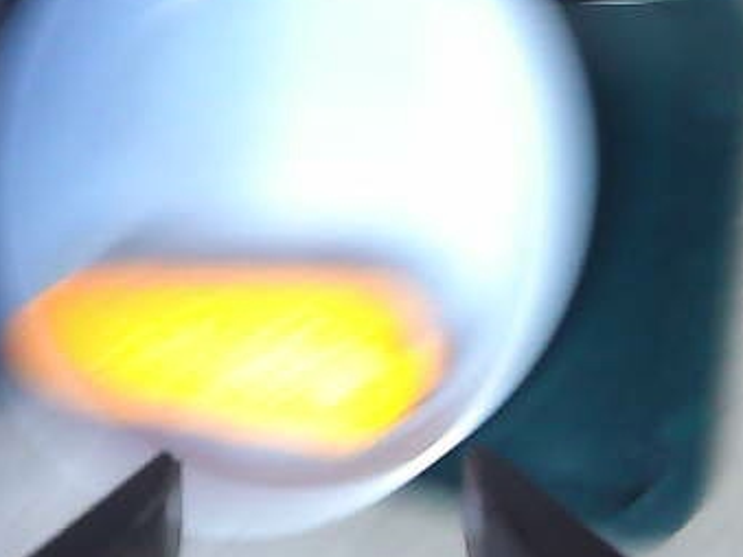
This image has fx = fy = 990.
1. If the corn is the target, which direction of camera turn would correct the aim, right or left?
Left.
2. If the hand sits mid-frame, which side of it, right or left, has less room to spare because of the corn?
Left.
